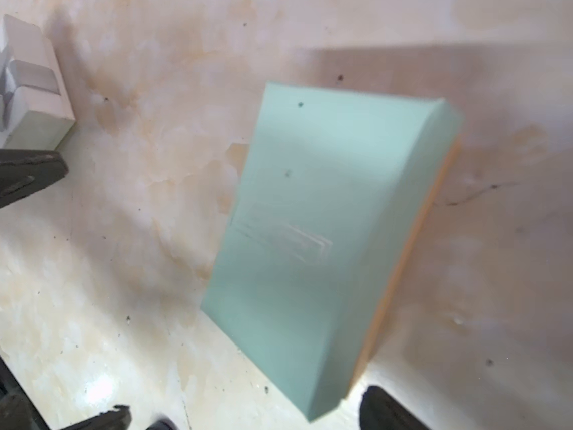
farther from viewpoint the spot at column 162, row 302 vs the lift-off lid box at pixel column 327, row 250: the spot at column 162, row 302
est. distance the white ribboned box at pixel column 23, row 89 to the spot at column 407, row 276: 21.4 cm
farther one between the white ribboned box at pixel column 23, row 89 and the spot at column 378, row 154: the white ribboned box at pixel column 23, row 89
spatial distance the lift-off lid box at pixel column 327, row 250 to the spot at column 469, row 135: 6.0 cm
estimated depth of the spot at column 469, row 135: 12.0 cm
the spot at column 503, row 88 distance to camera: 11.7 cm
the spot at column 388, row 422 camera depth: 9.5 cm
depth at the spot at column 407, row 276: 12.7 cm
